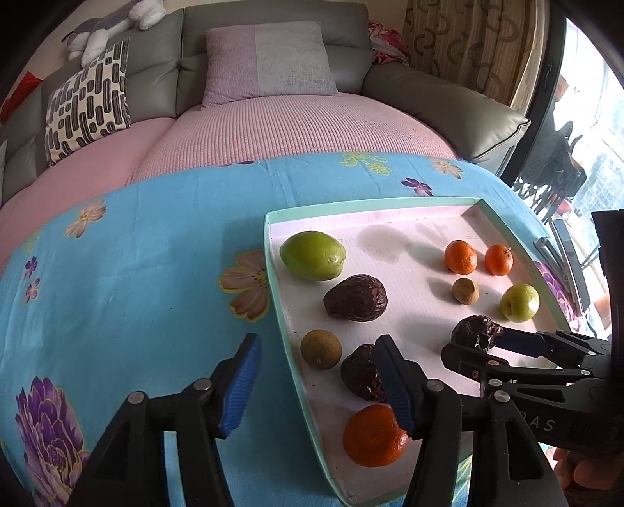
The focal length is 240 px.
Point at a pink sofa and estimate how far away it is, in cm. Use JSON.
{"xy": [292, 128], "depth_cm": 38.7}
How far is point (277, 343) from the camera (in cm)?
16.5
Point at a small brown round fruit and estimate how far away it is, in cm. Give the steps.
Pixel: (320, 350)
Endpoints: (307, 363), (335, 336)
Size in pixels = √((335 − 307)² + (363 − 336)²) = 39 px
Real size ≈ 2.5 cm
Distance from the camera = focal length × real size ÷ size in pixels = 240 × 2.5 ÷ 39 = 15.4 cm
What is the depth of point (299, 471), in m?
0.11
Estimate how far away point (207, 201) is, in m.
0.25
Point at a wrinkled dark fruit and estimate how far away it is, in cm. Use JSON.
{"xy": [361, 376], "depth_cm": 12.8}
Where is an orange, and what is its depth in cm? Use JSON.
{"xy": [373, 434], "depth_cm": 10.4}
